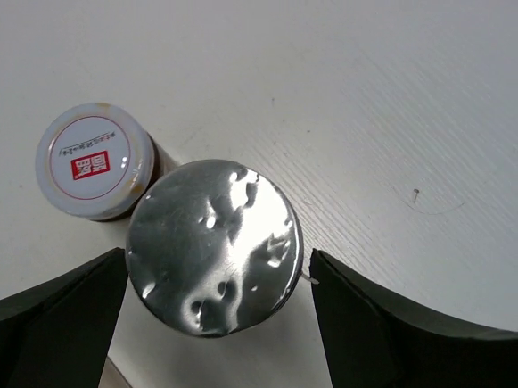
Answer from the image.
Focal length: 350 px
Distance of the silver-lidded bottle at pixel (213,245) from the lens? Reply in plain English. That's 4.3 in.
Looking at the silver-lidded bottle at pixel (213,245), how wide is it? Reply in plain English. Around 2.2 in, I'd say.
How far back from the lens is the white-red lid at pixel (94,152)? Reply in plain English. Roughly 7.0 in.
